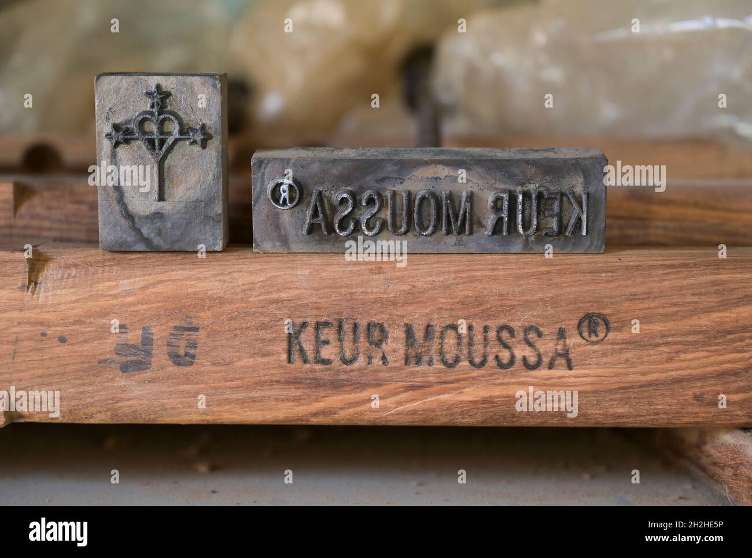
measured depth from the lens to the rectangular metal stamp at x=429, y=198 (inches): 9
